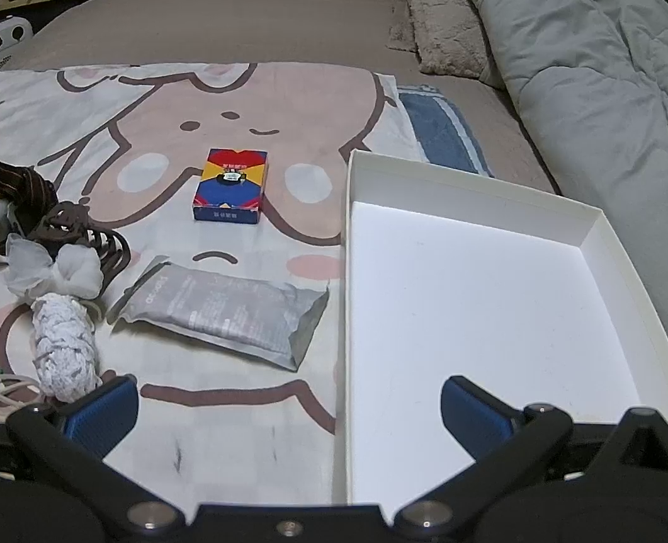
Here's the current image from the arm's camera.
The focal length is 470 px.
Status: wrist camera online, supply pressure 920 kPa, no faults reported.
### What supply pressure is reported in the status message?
The reported supply pressure is 920 kPa.

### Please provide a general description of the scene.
Several items rest on a blanket printed with cartoon animal faces, including a small colourful box, a grey packet and a bundle of white cord. A large white box stands on the right, beside a grey quilted cover. Two gripper fingers with blue pads are visible at the bottom of the view.

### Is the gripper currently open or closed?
It is open.

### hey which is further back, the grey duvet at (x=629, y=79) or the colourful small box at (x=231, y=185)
The grey duvet

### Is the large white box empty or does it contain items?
It is empty.

